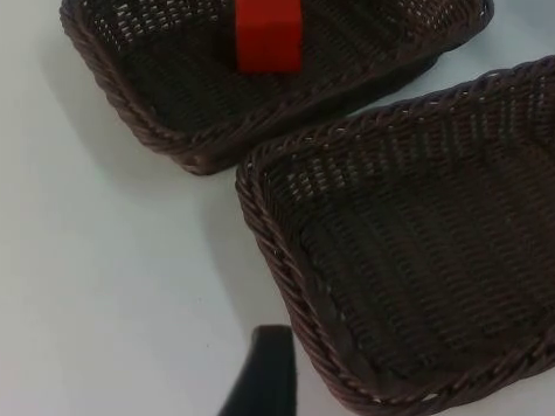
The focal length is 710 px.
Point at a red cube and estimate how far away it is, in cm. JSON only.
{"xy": [268, 27], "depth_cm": 52.5}
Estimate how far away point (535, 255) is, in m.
0.471
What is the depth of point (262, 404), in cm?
8.9
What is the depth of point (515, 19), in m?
0.634
